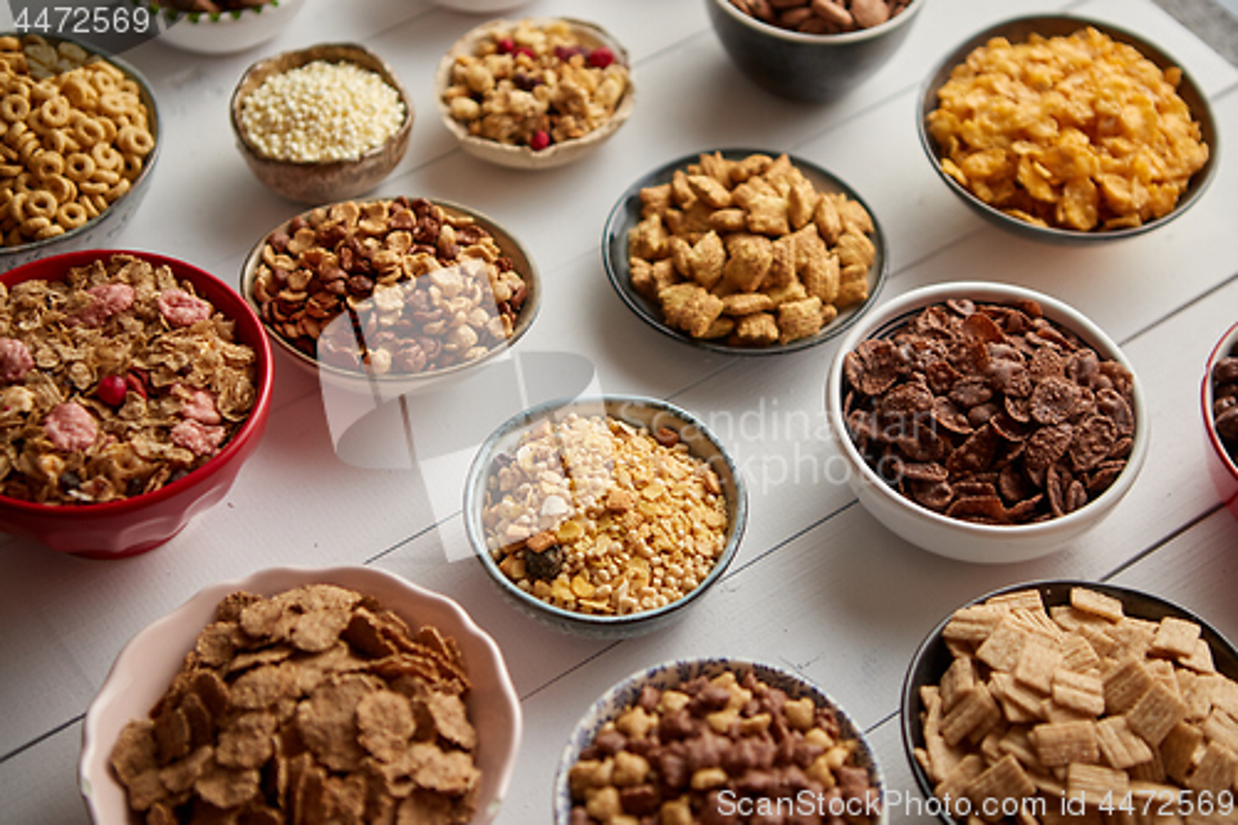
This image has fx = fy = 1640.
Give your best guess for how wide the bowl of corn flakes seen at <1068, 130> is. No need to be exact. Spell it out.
sixteen centimetres

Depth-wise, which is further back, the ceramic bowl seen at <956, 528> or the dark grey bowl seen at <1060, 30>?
the dark grey bowl

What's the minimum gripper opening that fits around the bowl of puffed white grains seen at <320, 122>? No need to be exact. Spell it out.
nine centimetres

